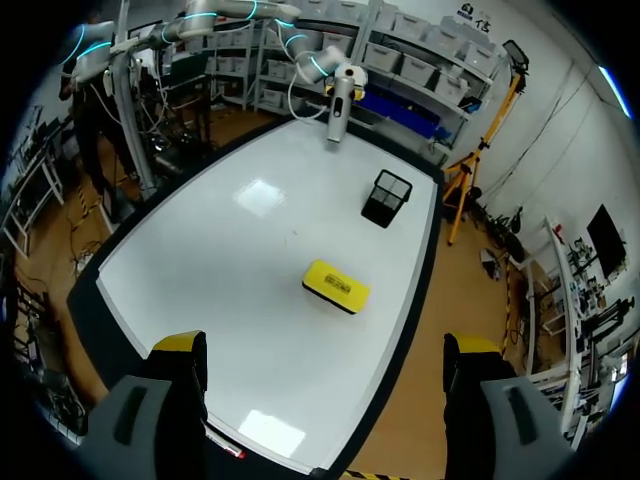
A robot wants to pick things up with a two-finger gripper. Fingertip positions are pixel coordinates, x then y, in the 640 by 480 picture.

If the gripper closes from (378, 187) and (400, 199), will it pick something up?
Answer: No

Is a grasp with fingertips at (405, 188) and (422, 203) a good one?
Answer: No

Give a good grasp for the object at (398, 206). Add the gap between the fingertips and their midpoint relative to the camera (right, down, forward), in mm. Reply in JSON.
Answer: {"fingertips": [[371, 183], [406, 203]], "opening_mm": 90, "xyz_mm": [142, -114, 443]}

